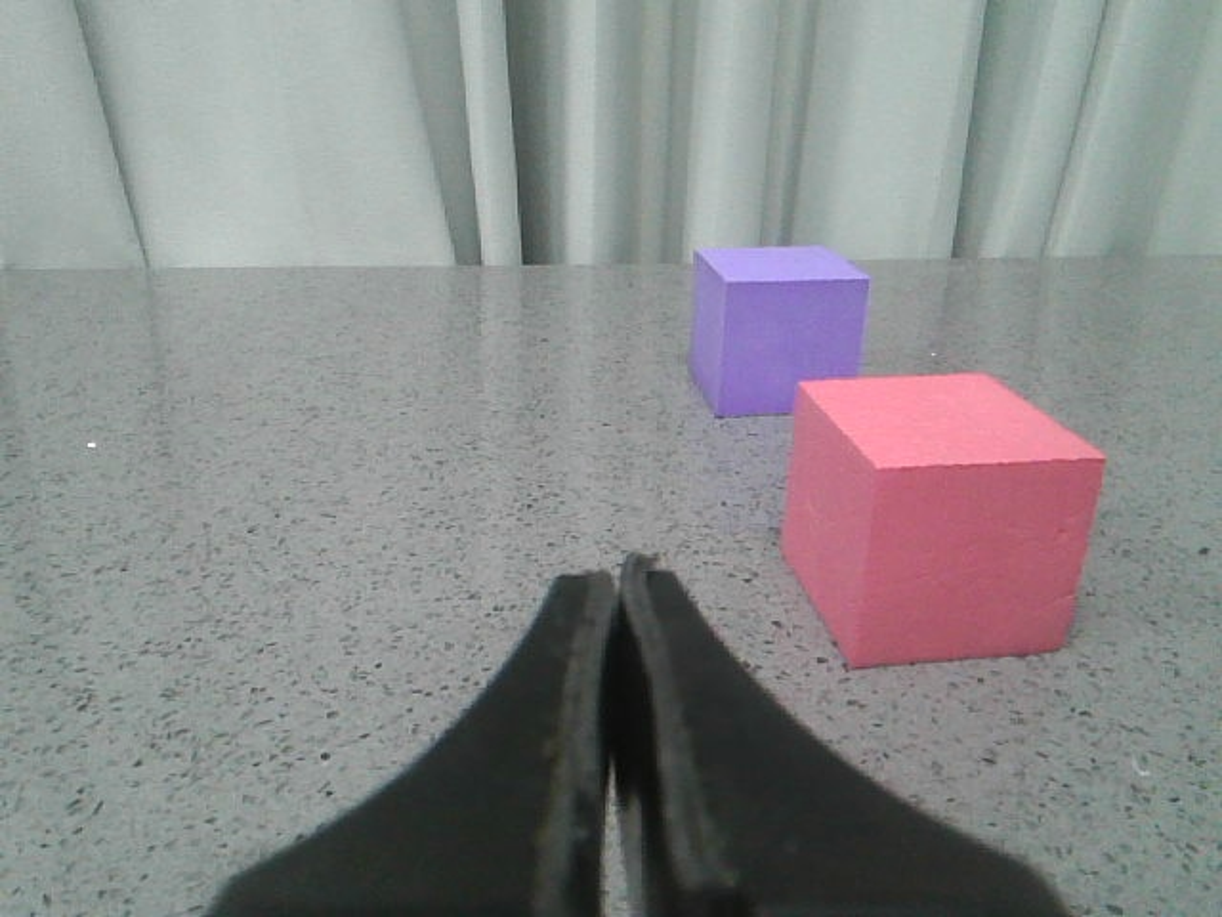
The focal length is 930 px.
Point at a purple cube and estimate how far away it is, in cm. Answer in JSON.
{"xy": [776, 327], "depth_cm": 38.5}
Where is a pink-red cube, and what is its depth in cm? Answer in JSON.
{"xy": [938, 516], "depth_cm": 23.1}
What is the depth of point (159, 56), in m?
0.57
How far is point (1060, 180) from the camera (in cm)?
66.9
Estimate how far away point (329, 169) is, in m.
0.60
